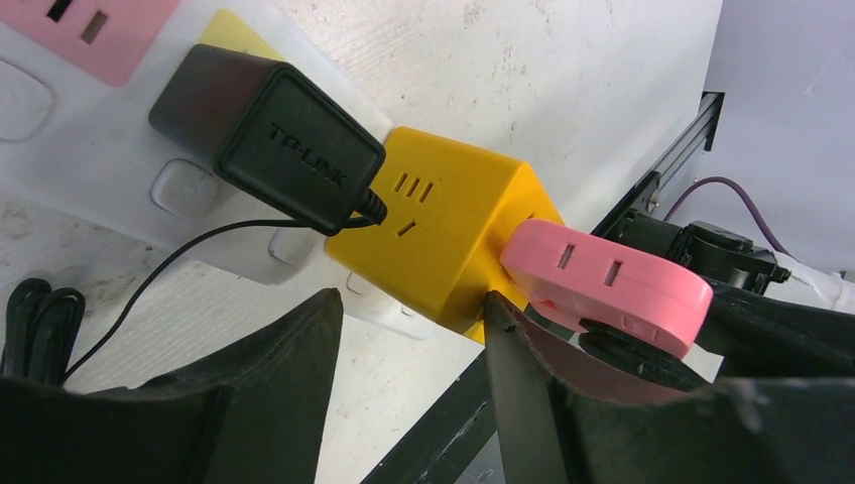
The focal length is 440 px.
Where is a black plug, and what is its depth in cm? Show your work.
Location: (241, 110)
Endpoints: (248, 192), (318, 88)
Apparent size = sqrt((318 - 248)^2 + (192 - 88)^2) = 125 px
True size ≈ 2.6 cm
Depth = focal length * true size / apparent size = 440 * 2.6 / 125 = 9.2 cm
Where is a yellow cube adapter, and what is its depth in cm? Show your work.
Location: (461, 192)
Endpoints: (408, 305), (496, 153)
Apparent size = sqrt((496 - 408)^2 + (305 - 153)^2) = 176 px
True size ≈ 5.7 cm
Depth = focal length * true size / apparent size = 440 * 5.7 / 176 = 14.2 cm
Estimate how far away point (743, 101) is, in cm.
60.7
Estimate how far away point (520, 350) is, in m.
0.092
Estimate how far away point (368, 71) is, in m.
0.189
